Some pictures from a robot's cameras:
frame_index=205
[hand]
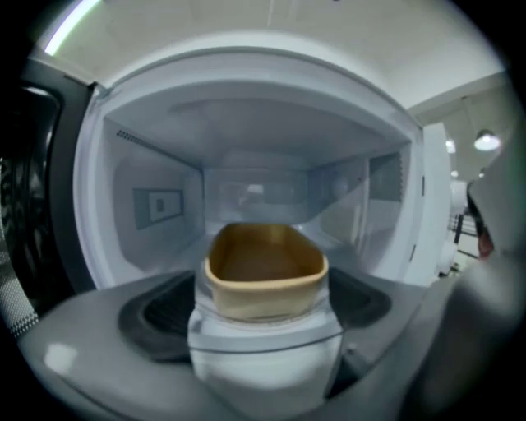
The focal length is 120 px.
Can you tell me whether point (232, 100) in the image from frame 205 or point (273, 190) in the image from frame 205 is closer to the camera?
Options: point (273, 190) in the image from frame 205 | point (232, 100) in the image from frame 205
point (232, 100) in the image from frame 205
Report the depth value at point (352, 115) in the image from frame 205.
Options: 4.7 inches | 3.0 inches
3.0 inches
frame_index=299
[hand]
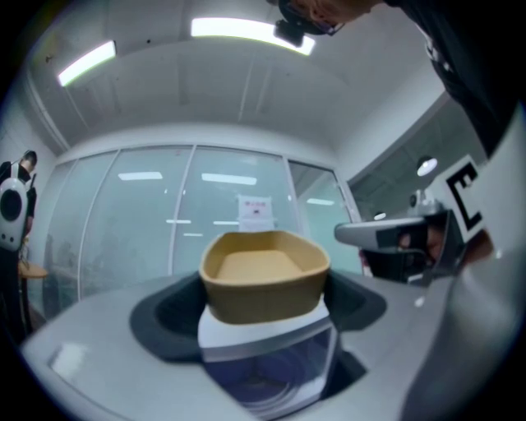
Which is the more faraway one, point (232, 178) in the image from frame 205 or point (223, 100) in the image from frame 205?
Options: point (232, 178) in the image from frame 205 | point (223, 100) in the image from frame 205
point (232, 178) in the image from frame 205
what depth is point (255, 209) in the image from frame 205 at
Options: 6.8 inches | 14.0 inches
14.0 inches
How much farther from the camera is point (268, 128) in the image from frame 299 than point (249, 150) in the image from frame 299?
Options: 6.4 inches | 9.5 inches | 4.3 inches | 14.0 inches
14.0 inches
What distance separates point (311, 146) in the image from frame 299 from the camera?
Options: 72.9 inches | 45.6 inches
72.9 inches
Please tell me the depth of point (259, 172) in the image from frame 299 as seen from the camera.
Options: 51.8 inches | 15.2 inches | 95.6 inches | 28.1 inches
51.8 inches
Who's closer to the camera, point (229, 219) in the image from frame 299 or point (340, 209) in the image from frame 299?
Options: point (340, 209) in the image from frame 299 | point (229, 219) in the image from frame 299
point (229, 219) in the image from frame 299
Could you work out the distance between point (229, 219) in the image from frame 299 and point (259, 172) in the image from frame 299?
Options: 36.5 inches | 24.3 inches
24.3 inches
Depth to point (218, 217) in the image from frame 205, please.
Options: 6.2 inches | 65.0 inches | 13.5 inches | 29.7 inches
13.5 inches
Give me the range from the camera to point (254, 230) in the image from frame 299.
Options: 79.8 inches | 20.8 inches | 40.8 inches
40.8 inches
